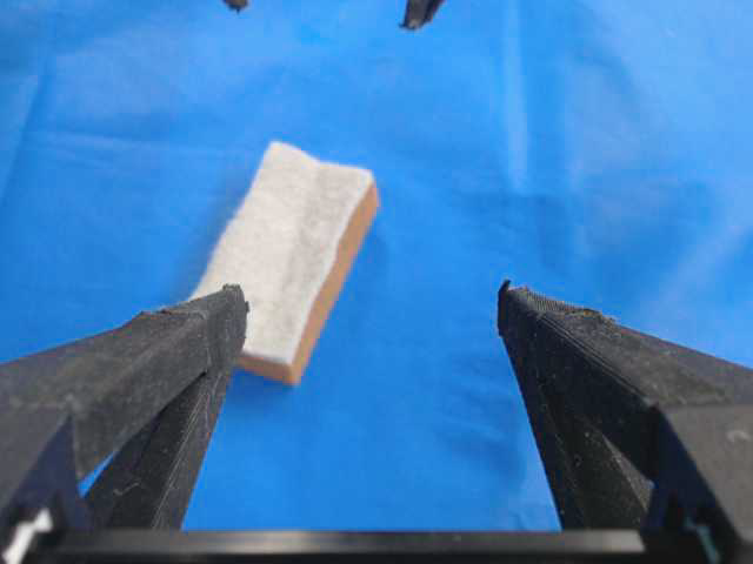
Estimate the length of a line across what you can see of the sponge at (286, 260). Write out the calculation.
Physical size ≈ 6.2 cm
Endpoints: (224, 232), (343, 286)
Size in the image = √((343 - 224)² + (286 - 232)²) = 131 px
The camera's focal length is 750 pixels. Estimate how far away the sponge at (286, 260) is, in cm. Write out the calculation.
Distance from the camera = focal length · physical size / size in the image = 750 · 6.2 / 131 = 35.5 cm
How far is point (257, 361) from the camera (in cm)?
31.9
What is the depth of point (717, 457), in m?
0.09
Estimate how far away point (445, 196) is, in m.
0.38
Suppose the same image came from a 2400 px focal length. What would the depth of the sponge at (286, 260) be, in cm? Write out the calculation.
Distance from the camera = focal length · physical size / size in the image = 2400 · 6.2 / 131 = 113.6 cm
